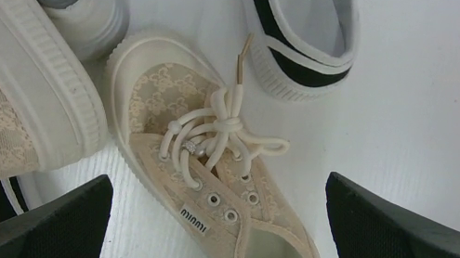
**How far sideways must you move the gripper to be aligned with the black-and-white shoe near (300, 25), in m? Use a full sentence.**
The lateral move that lines the hand up with the black-and-white shoe near (300, 25) is 0.07 m to the right.

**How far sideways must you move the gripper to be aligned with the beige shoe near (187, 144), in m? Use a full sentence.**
The lateral move that lines the hand up with the beige shoe near (187, 144) is 0.02 m to the left.

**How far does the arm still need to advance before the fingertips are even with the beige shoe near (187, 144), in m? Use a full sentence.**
The along-axis distance from the fingertips to the beige shoe near (187, 144) works out to 0.07 m.

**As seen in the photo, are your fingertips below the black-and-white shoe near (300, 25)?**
Yes.

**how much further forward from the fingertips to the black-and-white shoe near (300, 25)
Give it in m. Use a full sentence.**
The fingertips would draw level with the black-and-white shoe near (300, 25) after a forward move of 0.19 m.

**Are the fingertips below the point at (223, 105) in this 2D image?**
Yes.

